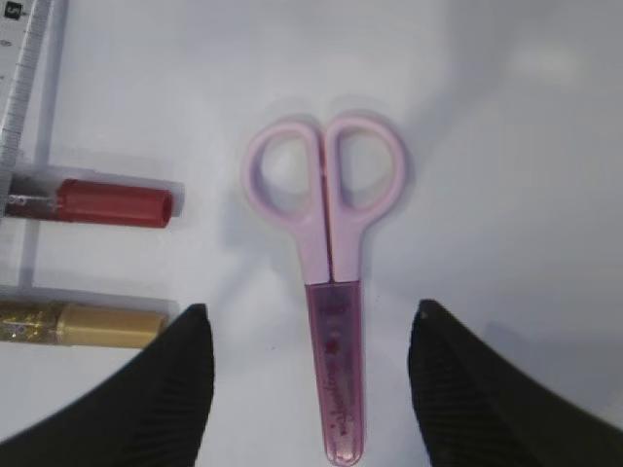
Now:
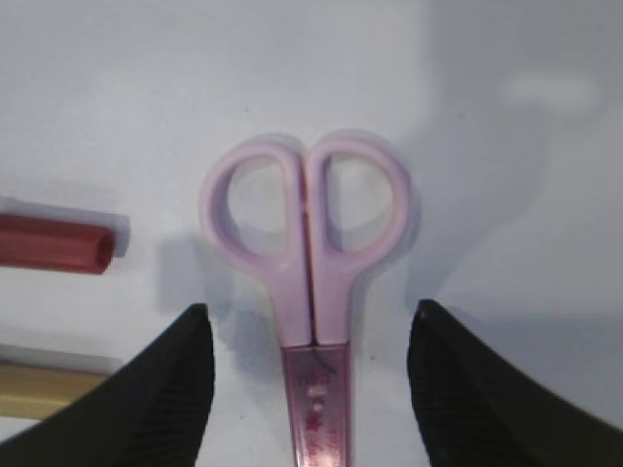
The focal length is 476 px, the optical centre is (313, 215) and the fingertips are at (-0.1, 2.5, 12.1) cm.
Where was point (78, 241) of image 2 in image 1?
[146, 202]
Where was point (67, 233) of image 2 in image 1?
[138, 195]
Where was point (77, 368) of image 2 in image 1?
[141, 309]
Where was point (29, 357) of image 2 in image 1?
[100, 301]
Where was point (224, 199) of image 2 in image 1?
[259, 168]
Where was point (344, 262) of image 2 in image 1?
[355, 215]
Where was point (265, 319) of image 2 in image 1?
[292, 263]
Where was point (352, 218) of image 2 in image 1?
[361, 180]
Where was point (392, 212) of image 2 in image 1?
[392, 176]
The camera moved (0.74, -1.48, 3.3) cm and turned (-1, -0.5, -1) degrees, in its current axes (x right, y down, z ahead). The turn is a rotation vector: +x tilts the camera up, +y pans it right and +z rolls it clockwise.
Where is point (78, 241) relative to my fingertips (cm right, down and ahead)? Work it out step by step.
In image 1: (146, 202)
Lens distortion: small
Corrected for the turn = (146, 202) rotated by (1, 0.5, 1) degrees = (151, 191)
Parallax in x = 151 - 78 = 73 px
Pixels from centre = 151 - 313 = -162 px
Depth = (focal length × move right - pixels from centre × move ahead) / parallax = (476 × 0.74 - (-162) × 3.3) / 73 = (352.24 - (-534.6)) / 73 = 886.84 / 73 = 12.1 cm
Right of the camera = (x - centre x) × depth / focal length = (78 - 313) × 12.1 / 476 = -6.0 cm
Down from the camera = (y - centre y) × depth / focal length = (241 - 215) × 12.1 / 476 = 0.7 cm
From the fingertips = (right, down, depth) - fingertips = (-6.0, 0.7, 12.1) - (-0.1, 2.5, 12.1) = (-5.9, -1.8, 0.0) cm
Would closing now pinch that exact spot? no
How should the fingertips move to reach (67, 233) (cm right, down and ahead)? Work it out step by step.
In image 1: (138, 195)
Lens distortion: small
Corrected for the turn = (138, 195) rotated by (1, 0.5, 1) degrees = (143, 184)
Parallax in x = 143 - 67 = 76 px
Pixels from centre = 143 - 313 = -170 px
Depth = (focal length × move right - pixels from centre × move ahead) / parallax = (476 × 0.74 - (-170) × 3.3) / 76 = (352.24 - (-561)) / 76 = 913.24 / 76 = 12.0 cm
Right of the camera = (x - centre x) × depth / focal length = (67 - 313) × 12.0 / 476 = -6.2 cm
Down from the camera = (y - centre y) × depth / focal length = (233 - 215) × 12.0 / 476 = 0.5 cm
From the fingertips = (right, down, depth) - fingertips = (-6.2, 0.5, 12.0) - (-0.1, 2.5, 12.1) = (-6.1, -2.0, -0.1) cm
Would closing now pinch that exact spot? no
